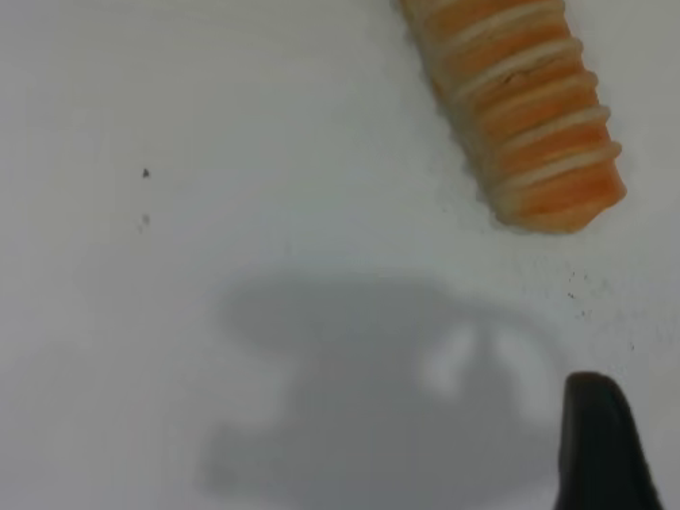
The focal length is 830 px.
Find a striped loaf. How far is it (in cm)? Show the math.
Location: (481, 4)
Opposite edges: (441, 99), (577, 40)
Apparent size = sqrt((577 - 441)^2 + (99 - 40)^2) = 148 px
Real size: about 5.8 cm
Depth = focal length * real size / apparent size = 830 * 5.8 / 148 = 32.5 cm
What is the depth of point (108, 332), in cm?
33.2
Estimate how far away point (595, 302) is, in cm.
35.8
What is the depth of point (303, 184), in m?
0.350
